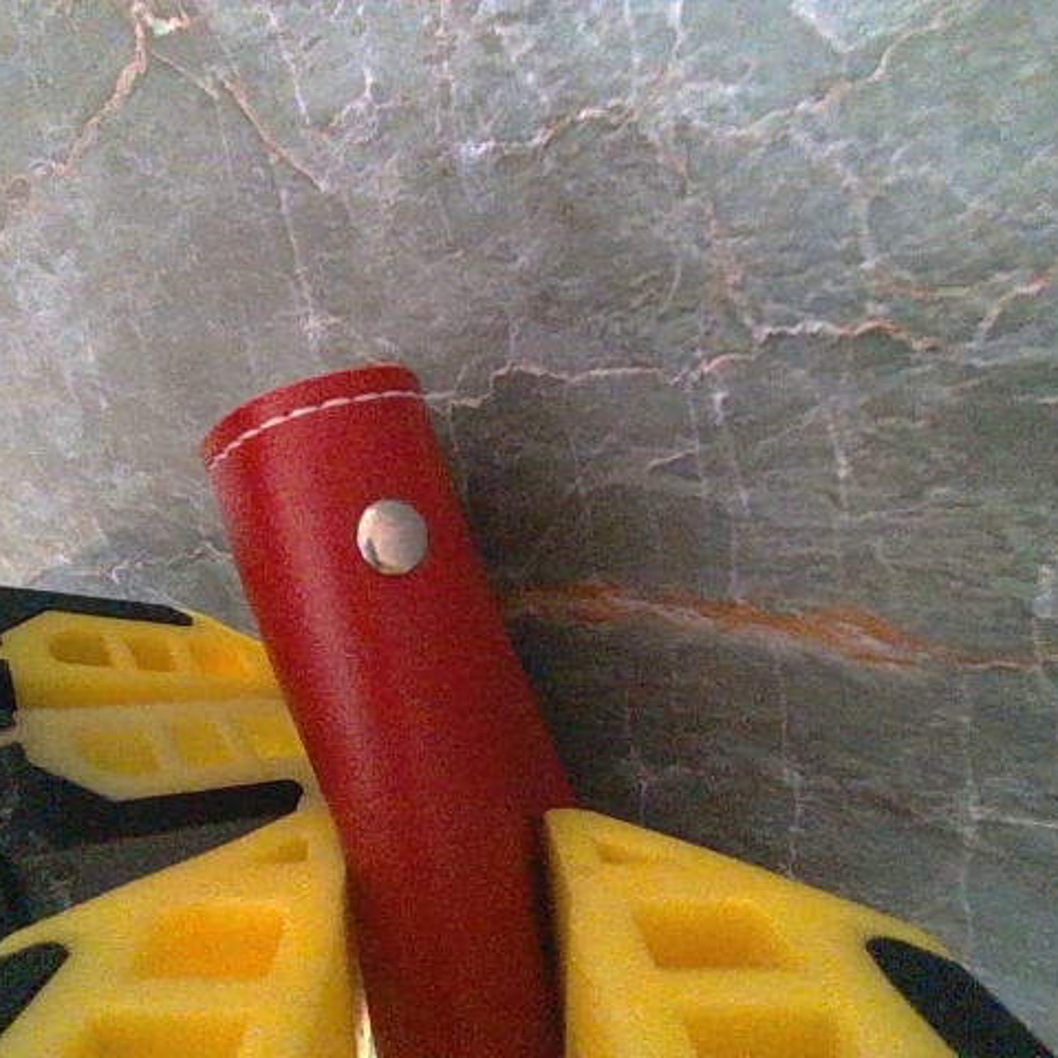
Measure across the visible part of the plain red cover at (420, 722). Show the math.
Physical span ≈ 2.3 cm
Endpoints: (311, 754), (531, 690)
Apparent span = √((531 − 311)² + (754 − 690)²) = 229 px
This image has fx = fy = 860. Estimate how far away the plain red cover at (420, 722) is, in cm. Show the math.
Depth = focal length × physical span / apparent span = 860 × 2.3 / 229 = 8.6 cm
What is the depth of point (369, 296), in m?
0.12
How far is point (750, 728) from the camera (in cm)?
10.2
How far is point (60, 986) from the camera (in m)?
0.06
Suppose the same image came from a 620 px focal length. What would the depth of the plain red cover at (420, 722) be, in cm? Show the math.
Depth = focal length × physical span / apparent span = 620 × 2.3 / 229 = 6.2 cm
